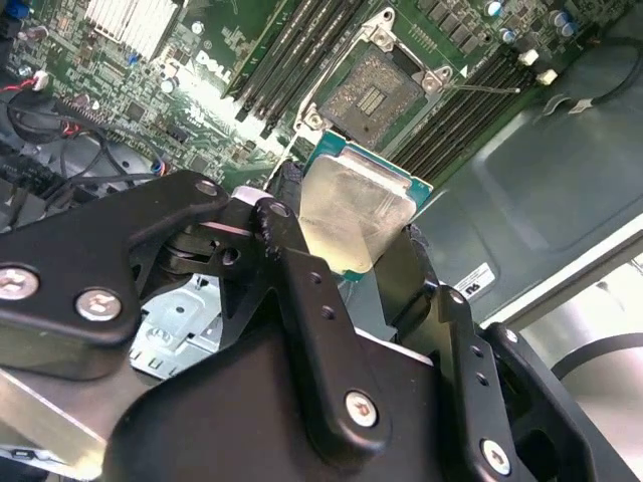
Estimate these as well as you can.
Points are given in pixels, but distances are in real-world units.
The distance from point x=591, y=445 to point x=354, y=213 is 9.2 cm.
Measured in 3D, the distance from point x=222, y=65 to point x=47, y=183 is 14.0 cm.
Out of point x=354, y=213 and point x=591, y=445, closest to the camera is point x=591, y=445.
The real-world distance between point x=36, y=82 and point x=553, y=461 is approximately 35.0 cm.
